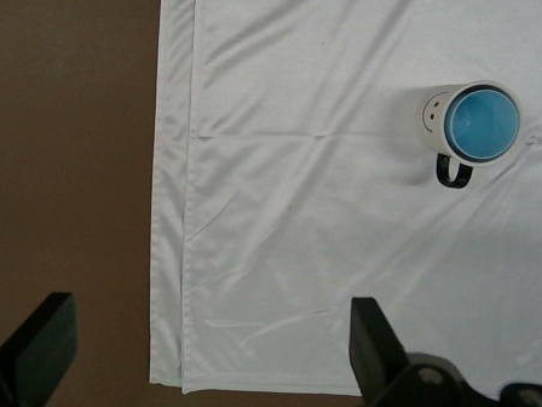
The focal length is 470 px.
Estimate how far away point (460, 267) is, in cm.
62.0
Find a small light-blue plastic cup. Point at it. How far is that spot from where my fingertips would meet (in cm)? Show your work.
Where the fingertips would meet: pixel (213, 318), depth ≈ 16.4 cm
Small light-blue plastic cup: pixel (483, 116), depth ≈ 52.5 cm
Ahead = object depth - fingertip depth = 52.5 - 16.4 = 36.1 cm
Right of the fingertips ≈ 28.0 cm
Down from the fingertips ≈ -8.9 cm
Total distance = sqrt(ahead^2 + right^2 + down^2) = sqrt(36.1^2 + 28.0^2 + (-8.9)^2) = 46.5 cm
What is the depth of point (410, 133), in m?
0.60
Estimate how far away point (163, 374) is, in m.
0.62
